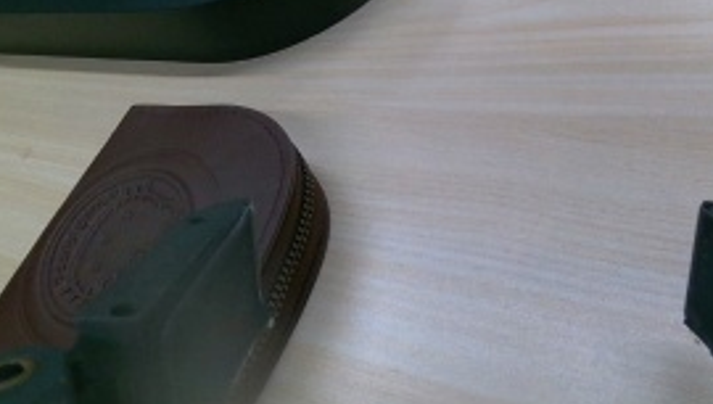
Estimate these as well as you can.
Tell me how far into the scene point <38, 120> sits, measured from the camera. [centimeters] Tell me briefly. About 26.7 cm from the camera.
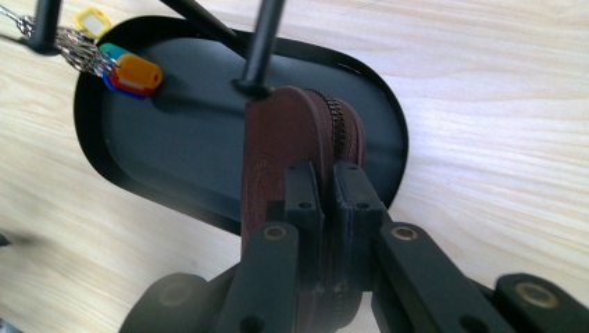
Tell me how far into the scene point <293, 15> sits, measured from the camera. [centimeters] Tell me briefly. About 25.0 cm from the camera.
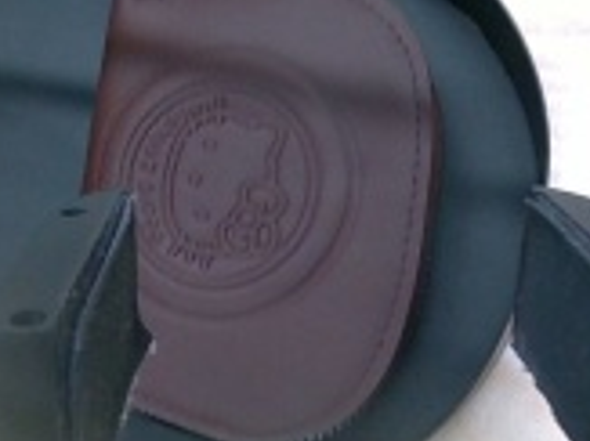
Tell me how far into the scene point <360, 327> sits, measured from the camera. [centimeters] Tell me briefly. About 16.8 cm from the camera.
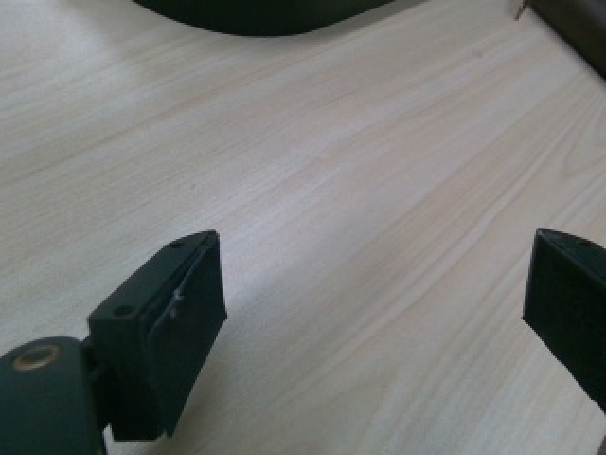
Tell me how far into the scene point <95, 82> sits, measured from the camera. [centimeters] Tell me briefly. About 15.5 cm from the camera.
